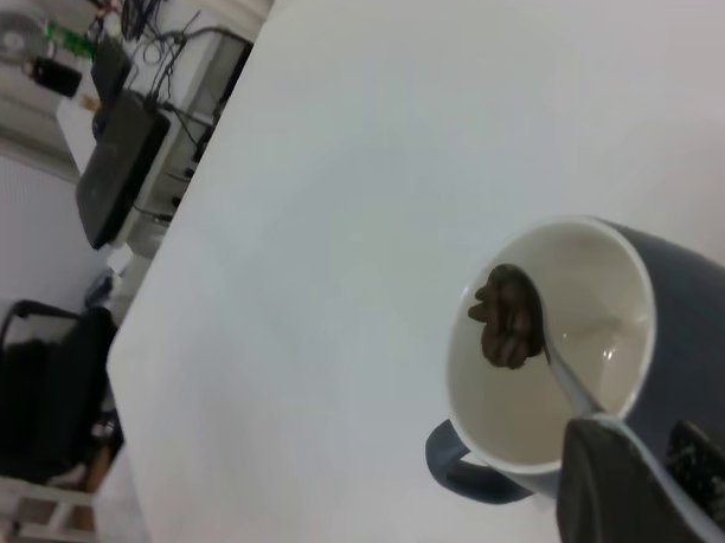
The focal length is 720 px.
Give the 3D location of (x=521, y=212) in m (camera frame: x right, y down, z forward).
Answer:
(0.080, -0.030, 0.364)

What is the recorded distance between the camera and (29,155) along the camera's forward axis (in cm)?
262.4

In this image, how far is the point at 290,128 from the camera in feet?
2.057

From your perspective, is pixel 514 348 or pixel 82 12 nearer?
pixel 514 348

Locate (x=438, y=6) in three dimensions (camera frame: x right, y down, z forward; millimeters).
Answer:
(52, -180, 492)

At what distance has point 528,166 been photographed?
37.1 centimetres

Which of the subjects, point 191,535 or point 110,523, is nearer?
point 191,535

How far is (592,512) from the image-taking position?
9.7 centimetres

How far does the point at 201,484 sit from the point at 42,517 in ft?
3.769

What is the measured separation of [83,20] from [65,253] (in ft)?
2.790

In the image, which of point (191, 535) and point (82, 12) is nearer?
point (191, 535)

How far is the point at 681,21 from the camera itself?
0.322m

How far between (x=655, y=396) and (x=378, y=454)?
0.751ft

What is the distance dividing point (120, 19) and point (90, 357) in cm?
97.1

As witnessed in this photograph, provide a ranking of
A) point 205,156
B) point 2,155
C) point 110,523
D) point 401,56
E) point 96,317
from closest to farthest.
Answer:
1. point 401,56
2. point 205,156
3. point 110,523
4. point 96,317
5. point 2,155

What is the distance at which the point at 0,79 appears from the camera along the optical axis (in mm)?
2529

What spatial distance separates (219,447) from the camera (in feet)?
1.758

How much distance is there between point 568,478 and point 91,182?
140.4 centimetres

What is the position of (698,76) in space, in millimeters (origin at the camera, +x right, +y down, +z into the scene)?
(141, -82, 306)

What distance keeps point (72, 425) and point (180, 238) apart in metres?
1.560

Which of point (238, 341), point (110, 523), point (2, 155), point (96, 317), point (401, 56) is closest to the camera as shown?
point (401, 56)

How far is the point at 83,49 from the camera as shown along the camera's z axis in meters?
2.032

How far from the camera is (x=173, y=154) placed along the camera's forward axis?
1.224 metres
